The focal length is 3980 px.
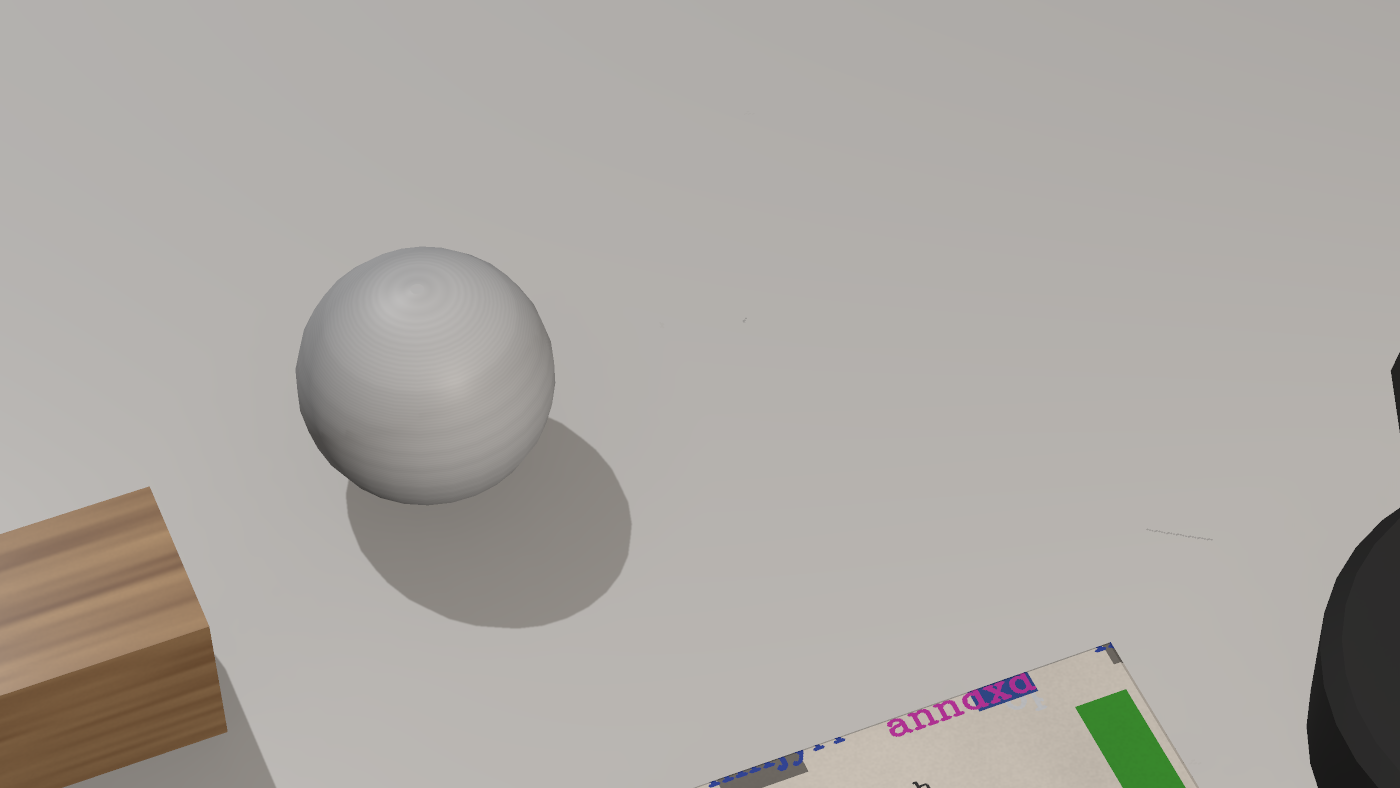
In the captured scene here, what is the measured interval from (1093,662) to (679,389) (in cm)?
14.2

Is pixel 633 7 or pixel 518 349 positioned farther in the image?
pixel 633 7

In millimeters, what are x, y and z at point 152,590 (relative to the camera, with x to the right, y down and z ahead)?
(-113, 41, 825)

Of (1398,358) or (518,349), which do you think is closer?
(1398,358)

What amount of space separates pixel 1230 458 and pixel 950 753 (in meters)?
0.133

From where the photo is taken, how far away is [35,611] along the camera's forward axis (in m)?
0.821

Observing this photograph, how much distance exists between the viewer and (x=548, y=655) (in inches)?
33.81

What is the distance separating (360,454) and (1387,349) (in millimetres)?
239

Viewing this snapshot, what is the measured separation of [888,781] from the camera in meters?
0.790

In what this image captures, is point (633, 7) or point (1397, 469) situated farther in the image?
point (633, 7)

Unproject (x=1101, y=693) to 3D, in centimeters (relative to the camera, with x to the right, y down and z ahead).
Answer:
(8.1, 6.0, 80.3)

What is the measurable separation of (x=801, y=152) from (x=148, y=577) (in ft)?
0.698

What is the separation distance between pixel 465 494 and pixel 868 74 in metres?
0.173

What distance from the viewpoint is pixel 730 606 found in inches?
34.12

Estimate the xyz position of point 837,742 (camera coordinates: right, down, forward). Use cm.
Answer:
(2.8, 7.0, 79.6)

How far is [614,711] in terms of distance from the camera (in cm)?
84.9

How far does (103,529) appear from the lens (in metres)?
0.835

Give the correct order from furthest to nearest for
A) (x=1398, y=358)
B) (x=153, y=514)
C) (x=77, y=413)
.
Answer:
(x=77, y=413) → (x=153, y=514) → (x=1398, y=358)

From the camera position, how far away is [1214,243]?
3.068 ft

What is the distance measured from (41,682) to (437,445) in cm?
10.0

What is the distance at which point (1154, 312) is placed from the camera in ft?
3.022

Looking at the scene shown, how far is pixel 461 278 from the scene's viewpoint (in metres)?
0.856

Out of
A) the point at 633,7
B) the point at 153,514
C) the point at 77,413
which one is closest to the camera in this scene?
the point at 153,514
